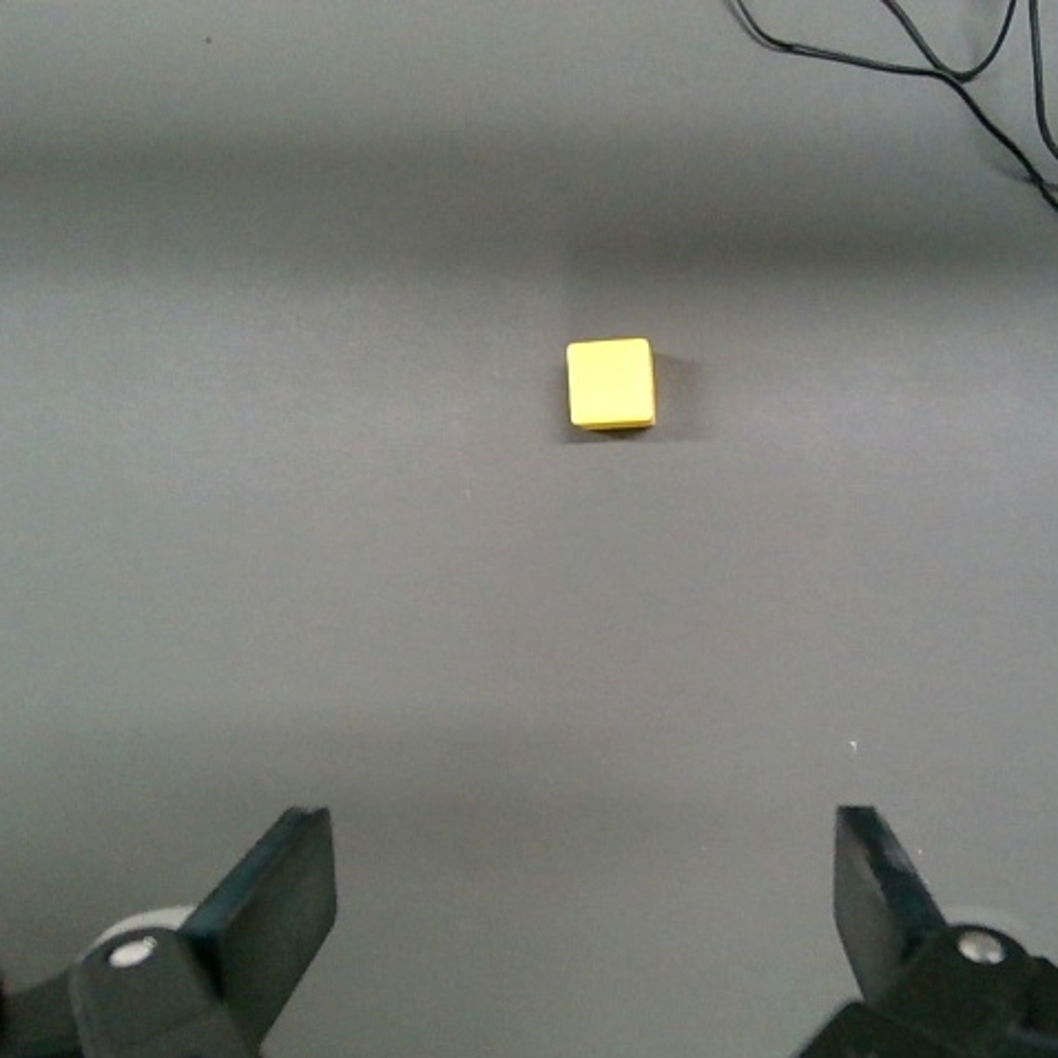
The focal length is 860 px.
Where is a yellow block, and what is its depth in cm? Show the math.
Location: (609, 370)
Opposite edges: (610, 341), (610, 428)
Span in pixels = 428 - 341 = 87 px
Physical span ≈ 5.3 cm
Distance from the camera = focal length * physical span / span in pixels = 860 * 5.3 / 87 = 52.4 cm
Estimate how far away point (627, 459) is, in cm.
56.9
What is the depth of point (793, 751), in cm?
56.7
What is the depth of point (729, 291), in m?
0.561
